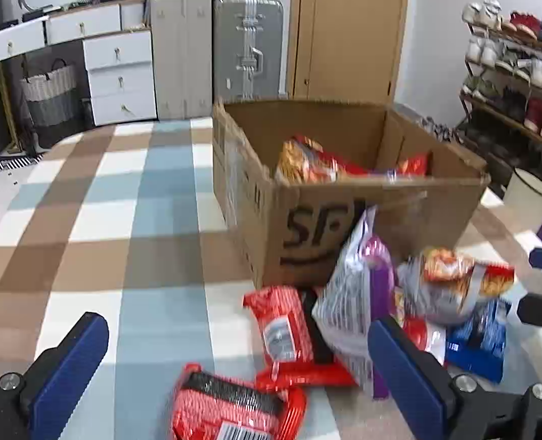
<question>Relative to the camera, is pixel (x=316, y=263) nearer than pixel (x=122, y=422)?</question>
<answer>No.</answer>
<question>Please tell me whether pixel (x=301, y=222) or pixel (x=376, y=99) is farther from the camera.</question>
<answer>Pixel (x=376, y=99) is further.</answer>
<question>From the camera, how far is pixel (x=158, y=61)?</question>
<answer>Estimated at 68.3in.</answer>
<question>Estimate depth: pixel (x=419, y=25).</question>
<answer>94.4in or so.</answer>
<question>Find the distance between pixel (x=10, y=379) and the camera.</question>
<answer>Pixel (x=10, y=379) sits about 2.1in away.</answer>
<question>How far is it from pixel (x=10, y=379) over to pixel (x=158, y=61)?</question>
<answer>Estimated: 82.5in.</answer>
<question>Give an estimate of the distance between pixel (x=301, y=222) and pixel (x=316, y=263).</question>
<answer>About 2.1in.</answer>
